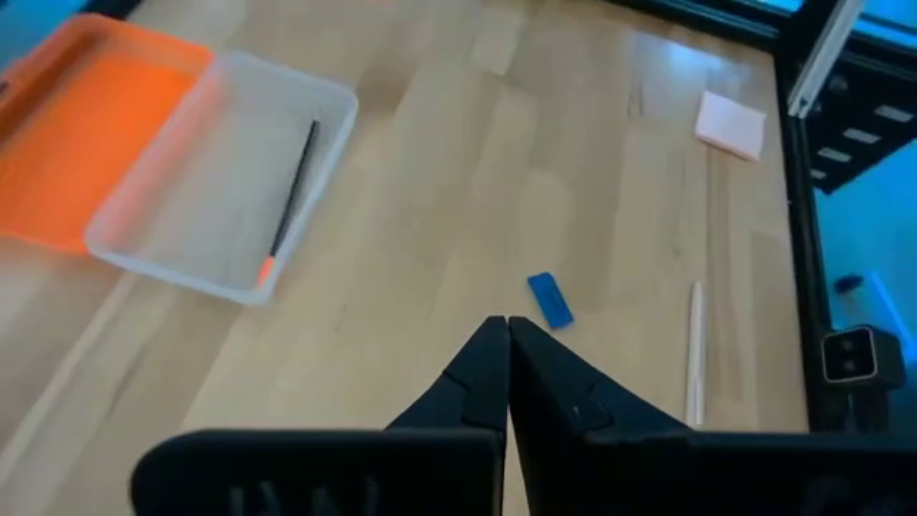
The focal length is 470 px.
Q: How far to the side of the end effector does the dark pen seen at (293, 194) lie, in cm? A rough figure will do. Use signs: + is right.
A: -16
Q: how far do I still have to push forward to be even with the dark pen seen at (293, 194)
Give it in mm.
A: 299
